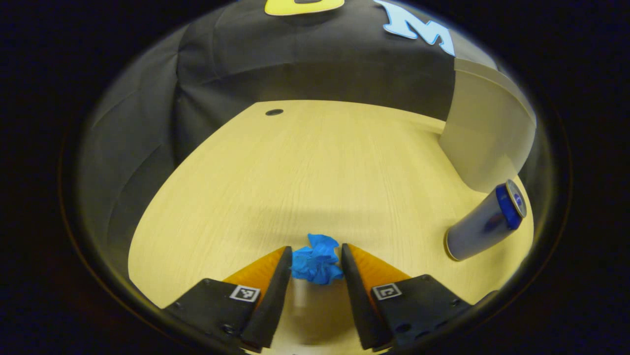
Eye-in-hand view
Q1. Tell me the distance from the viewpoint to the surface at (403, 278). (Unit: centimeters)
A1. Roughly 7.1 cm.

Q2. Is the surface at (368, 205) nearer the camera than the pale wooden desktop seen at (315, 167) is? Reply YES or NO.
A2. YES

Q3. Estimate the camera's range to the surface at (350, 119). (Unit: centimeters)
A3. Maybe 38.4 cm.

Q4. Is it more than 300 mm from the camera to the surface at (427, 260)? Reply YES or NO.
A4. NO

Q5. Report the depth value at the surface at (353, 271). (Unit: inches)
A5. Its depth is about 3.6 in.

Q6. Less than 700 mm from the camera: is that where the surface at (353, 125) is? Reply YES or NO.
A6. YES

